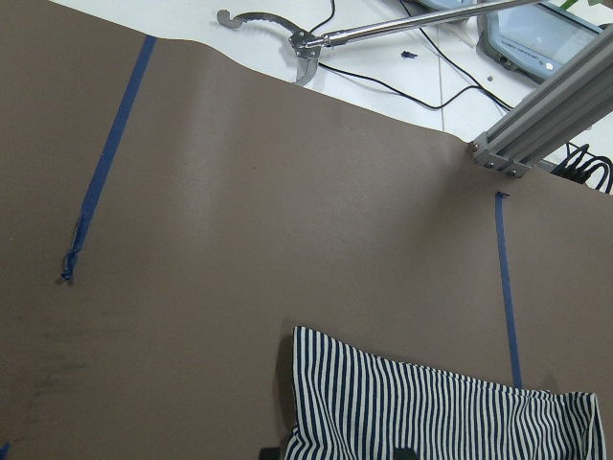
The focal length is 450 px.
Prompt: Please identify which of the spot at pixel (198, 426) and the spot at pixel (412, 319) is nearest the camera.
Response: spot at pixel (198, 426)

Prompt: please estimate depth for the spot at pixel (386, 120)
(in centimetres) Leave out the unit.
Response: 49.9

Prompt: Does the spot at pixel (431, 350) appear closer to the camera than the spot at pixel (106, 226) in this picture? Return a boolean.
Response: False

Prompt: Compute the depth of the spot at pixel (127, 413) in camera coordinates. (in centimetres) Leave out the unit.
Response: 30.0

